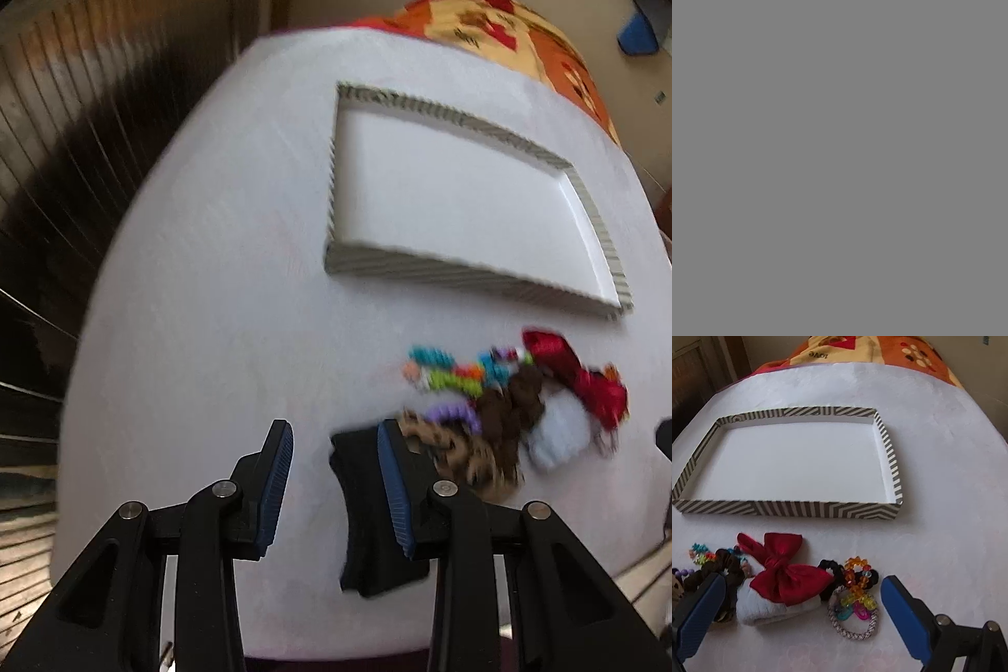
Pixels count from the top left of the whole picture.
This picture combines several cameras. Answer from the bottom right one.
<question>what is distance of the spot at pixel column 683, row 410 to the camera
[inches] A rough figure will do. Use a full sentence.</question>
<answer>The range from the camera to the spot at pixel column 683, row 410 is 18 in.</answer>
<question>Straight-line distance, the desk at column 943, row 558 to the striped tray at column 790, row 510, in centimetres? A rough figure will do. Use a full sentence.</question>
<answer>The distance from the desk at column 943, row 558 to the striped tray at column 790, row 510 is 20 cm.</answer>
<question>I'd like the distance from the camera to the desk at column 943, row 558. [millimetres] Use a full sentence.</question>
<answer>The range from the camera to the desk at column 943, row 558 is 233 mm.</answer>
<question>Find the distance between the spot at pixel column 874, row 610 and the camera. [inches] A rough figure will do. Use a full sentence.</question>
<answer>The range from the camera to the spot at pixel column 874, row 610 is 7 in.</answer>
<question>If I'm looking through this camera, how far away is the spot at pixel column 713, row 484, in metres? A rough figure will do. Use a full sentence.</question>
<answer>The range from the camera to the spot at pixel column 713, row 484 is 0.28 m.</answer>
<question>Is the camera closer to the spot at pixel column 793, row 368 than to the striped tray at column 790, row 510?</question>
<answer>No.</answer>
